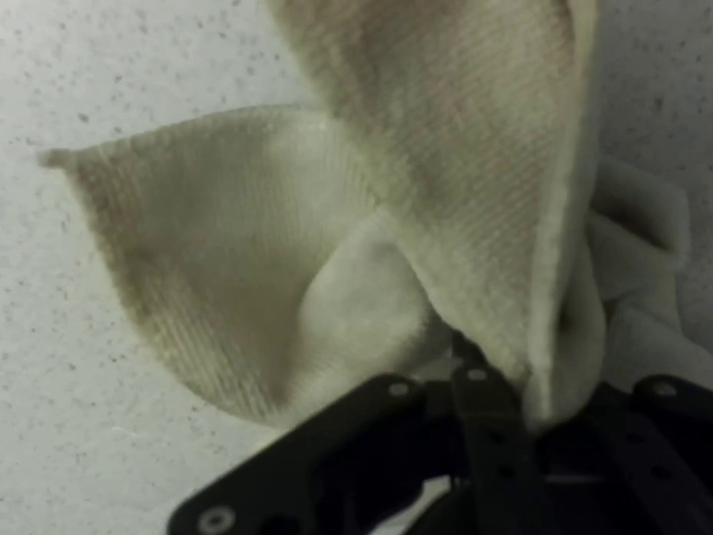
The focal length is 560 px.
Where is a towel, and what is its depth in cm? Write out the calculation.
Location: (345, 227)
Edge pixels: (87, 214), (687, 214)
Size in the image = 687 - 87 = 600 px
Physical size: about 16.6 cm
Distance from the camera = focal length * physical size / size in the image = 560 * 16.6 / 600 = 15.5 cm
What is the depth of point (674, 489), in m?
0.084
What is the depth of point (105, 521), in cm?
23.7
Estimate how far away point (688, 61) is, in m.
0.147
